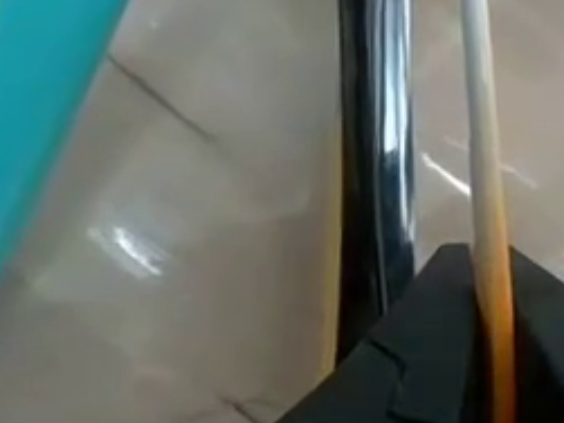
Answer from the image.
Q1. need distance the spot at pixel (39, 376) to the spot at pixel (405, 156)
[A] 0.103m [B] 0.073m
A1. B

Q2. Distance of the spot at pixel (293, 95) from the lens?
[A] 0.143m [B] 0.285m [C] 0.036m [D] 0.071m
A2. A

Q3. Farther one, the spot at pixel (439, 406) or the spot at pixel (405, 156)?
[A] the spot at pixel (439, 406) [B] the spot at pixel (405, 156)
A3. B

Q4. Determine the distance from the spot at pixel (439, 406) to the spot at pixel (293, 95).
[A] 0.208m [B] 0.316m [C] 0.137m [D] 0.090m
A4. D

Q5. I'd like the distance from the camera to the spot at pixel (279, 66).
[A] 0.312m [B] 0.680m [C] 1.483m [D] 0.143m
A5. D

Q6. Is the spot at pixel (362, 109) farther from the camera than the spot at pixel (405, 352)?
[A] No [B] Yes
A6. B

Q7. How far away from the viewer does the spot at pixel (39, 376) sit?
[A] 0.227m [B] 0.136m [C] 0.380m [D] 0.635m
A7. B

